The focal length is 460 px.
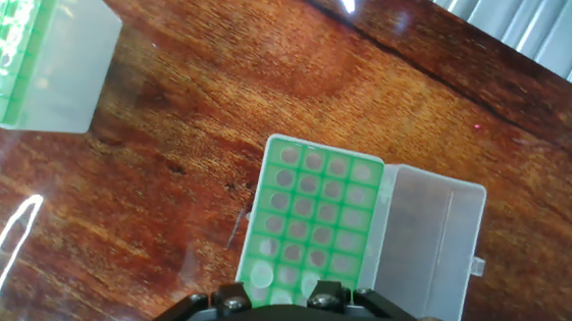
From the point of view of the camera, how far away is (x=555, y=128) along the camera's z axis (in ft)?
1.528

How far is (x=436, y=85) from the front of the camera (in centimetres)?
46.3

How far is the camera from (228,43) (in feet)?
1.508

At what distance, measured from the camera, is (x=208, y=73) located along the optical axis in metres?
0.460

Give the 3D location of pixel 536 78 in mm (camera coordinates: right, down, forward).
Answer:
(252, -82, 465)

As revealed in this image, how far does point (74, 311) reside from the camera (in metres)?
0.458

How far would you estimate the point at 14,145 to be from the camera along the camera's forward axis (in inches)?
17.96

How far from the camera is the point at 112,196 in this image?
458 millimetres

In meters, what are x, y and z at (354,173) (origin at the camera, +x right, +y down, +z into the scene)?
(0.049, 0.009, 0.329)

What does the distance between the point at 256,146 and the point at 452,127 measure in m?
0.198

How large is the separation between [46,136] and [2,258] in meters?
0.128

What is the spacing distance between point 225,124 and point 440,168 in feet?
0.723

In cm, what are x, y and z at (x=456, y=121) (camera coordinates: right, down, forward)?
(17.1, -3.9, 46.4)

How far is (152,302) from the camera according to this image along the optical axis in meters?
0.460

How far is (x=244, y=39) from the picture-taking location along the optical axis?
46.0 centimetres

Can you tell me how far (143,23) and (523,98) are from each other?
15.24 inches

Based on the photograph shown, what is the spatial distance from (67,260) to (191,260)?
121mm

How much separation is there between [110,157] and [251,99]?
0.494 feet
